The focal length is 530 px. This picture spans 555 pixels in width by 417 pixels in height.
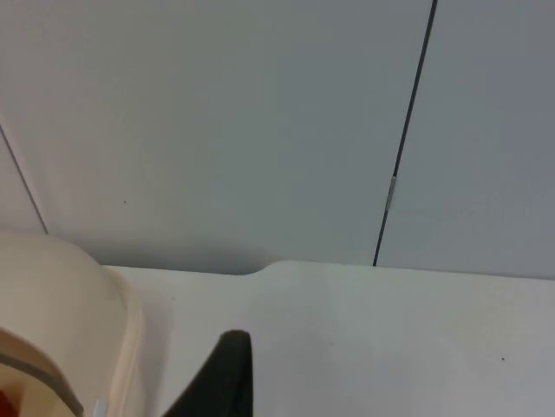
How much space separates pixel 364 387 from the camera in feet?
1.725

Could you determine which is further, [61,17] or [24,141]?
[24,141]

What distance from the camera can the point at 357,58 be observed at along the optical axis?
0.424 metres

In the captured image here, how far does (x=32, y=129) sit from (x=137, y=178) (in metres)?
0.108

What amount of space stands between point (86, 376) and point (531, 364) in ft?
1.427

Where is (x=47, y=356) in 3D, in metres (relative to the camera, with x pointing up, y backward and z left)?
(-0.076, -0.305, 0.131)

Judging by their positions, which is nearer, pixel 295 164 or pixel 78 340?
pixel 78 340

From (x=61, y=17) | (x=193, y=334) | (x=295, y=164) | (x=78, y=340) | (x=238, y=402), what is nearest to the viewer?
(x=238, y=402)

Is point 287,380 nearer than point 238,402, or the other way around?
point 238,402

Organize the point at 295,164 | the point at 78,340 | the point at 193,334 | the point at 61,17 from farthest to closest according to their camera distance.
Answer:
the point at 193,334 > the point at 295,164 > the point at 61,17 > the point at 78,340

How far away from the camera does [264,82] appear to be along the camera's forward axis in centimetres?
45.1

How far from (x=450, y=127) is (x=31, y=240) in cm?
34.9

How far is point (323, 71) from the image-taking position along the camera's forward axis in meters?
0.436

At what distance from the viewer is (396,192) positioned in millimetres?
533

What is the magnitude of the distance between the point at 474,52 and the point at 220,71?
203mm

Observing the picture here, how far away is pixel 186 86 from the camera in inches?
18.16

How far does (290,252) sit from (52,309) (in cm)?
33.5

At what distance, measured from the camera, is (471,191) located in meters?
0.523

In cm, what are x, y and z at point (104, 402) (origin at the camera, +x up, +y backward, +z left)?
(-12.2, -36.3, 11.7)

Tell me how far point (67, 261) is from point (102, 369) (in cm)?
7.8

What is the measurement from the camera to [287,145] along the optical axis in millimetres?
500

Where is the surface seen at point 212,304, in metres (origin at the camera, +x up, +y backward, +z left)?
(-0.091, -0.592, 0.072)

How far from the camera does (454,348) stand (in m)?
0.556
